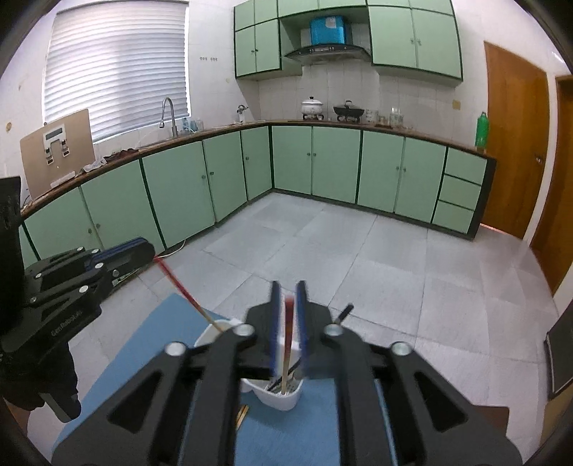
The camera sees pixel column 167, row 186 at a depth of 1.30 meters.
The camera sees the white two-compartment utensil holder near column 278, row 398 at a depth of 0.22 meters.
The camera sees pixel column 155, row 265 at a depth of 1.36 meters.
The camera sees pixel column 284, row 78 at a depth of 2.15 meters.
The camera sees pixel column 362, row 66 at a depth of 1.66 meters.
